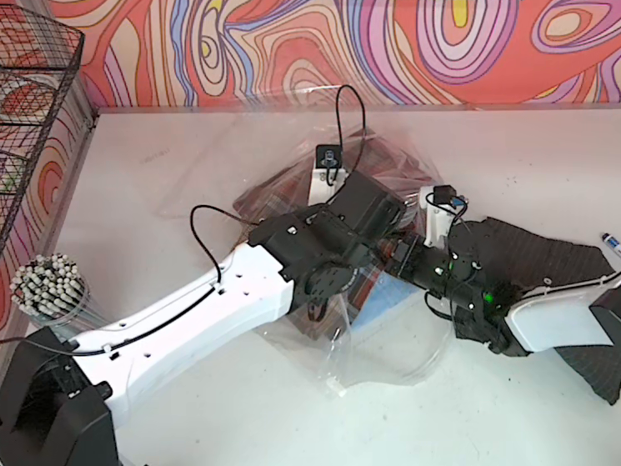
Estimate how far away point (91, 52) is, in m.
1.16
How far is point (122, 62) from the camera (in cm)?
118.5
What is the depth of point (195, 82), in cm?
121.5
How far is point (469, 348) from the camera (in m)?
0.90
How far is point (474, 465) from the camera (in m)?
0.82
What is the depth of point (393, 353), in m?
0.91
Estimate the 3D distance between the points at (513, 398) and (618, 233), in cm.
34.5
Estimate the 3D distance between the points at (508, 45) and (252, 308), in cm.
83.5
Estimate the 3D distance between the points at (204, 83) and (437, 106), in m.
0.48
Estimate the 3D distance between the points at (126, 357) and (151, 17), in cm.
79.9
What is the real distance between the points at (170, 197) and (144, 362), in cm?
66.9
